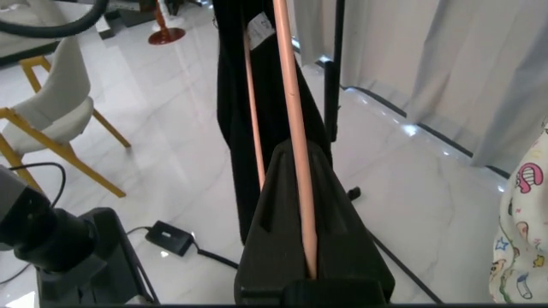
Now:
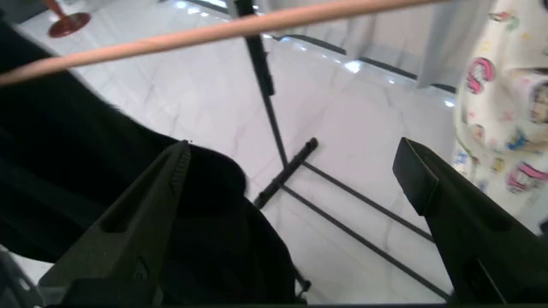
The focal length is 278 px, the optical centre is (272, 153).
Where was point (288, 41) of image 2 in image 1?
[352, 92]
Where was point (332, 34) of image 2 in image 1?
[396, 96]
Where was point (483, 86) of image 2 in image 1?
[531, 188]
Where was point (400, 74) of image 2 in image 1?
[456, 148]
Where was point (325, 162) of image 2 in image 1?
[364, 211]
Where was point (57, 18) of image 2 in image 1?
[159, 29]
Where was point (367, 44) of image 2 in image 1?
[429, 113]
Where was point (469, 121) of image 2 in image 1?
[515, 216]
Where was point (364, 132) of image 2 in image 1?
[408, 194]
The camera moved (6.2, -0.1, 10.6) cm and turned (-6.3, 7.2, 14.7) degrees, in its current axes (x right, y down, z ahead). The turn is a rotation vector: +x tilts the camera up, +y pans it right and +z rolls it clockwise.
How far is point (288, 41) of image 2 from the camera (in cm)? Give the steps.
Same point in image 1: (352, 92)
Lens distortion: small
With the camera's turn undone = (352, 92) rotated by (6.3, -7.2, -14.7) degrees = (296, 47)
Shift in x = 296 − 288 = 8 px, too small to triangulate
Depth by eye ≈ 174.9 cm
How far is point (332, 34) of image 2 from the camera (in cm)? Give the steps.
Same point in image 1: (396, 96)
Lens distortion: small
With the camera's turn undone = (396, 96) rotated by (6.3, -7.2, -14.7) degrees = (338, 41)
Shift in y = 41 − 34 = 7 px, too small to triangulate
Depth by eye ≈ 156.7 cm
